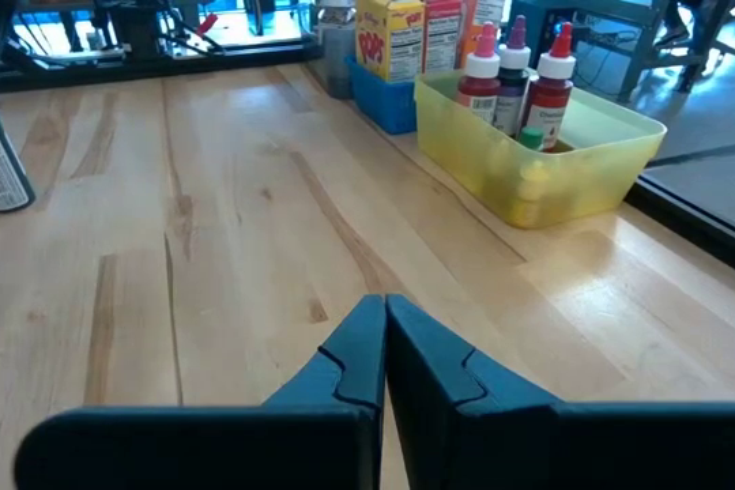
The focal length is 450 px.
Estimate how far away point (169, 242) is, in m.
0.321
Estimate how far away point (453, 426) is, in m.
0.062
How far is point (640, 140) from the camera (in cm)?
31.1
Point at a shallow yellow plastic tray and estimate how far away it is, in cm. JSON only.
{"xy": [541, 189], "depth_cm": 30.9}
